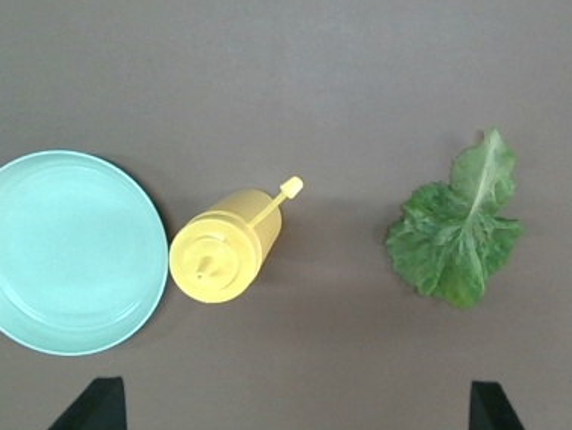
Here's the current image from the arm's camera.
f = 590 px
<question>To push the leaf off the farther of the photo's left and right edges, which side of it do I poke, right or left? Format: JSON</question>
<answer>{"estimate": "right"}</answer>
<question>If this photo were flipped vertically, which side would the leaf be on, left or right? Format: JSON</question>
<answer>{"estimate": "right"}</answer>
